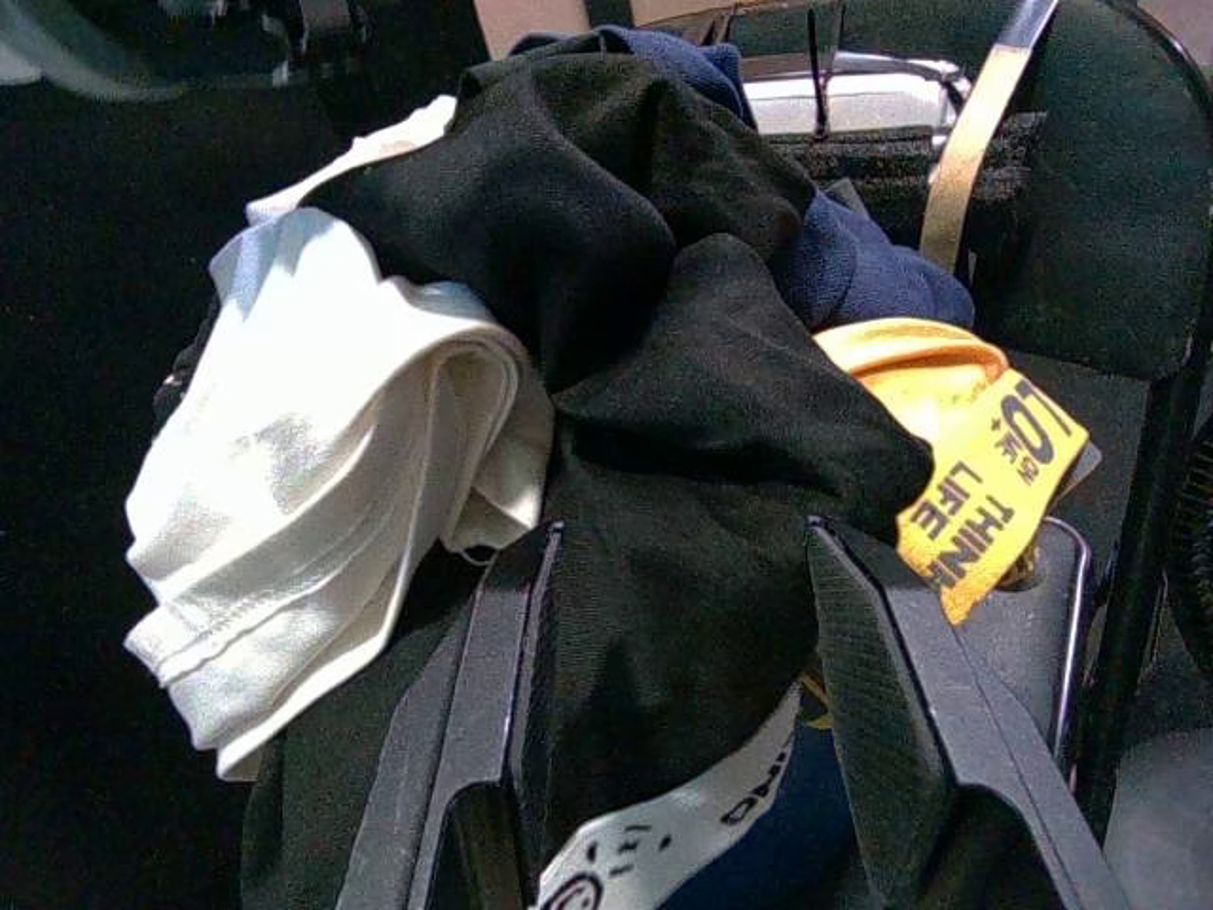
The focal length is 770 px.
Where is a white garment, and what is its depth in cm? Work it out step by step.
Location: (361, 421)
Edge pixels: (151, 588), (477, 299)
Size in the image = √((477 - 151)² + (588 - 299)²) = 436 px
Actual size ≈ 8.6 cm
Distance = focal length × actual size / size in the image = 770 × 8.6 / 436 = 15.2 cm
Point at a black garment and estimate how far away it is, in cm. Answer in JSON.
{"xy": [603, 203], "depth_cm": 13.0}
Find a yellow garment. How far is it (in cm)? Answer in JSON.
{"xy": [1005, 444], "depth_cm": 21.0}
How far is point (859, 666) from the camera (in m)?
0.08
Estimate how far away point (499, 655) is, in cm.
7.4
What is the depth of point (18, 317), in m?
0.39
